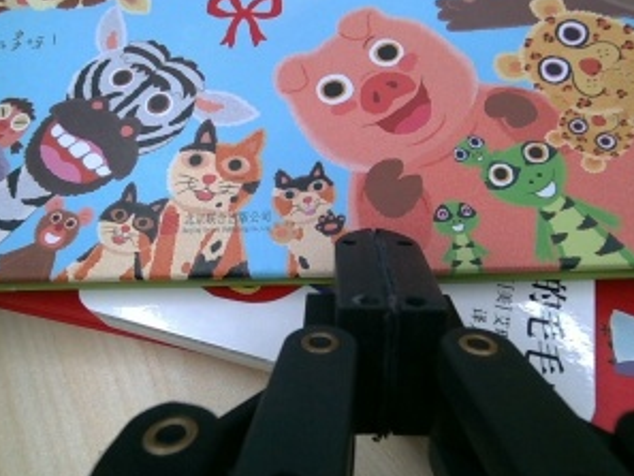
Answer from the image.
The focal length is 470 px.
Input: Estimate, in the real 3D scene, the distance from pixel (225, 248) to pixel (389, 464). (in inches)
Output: roughly 2.2 inches
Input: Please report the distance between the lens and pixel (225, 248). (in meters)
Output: roughly 0.101 meters
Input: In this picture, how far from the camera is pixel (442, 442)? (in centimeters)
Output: roughly 7.1 centimeters
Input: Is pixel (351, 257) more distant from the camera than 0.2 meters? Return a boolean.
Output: false
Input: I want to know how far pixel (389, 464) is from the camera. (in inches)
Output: roughly 3.7 inches
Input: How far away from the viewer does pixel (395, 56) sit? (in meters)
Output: roughly 0.119 meters
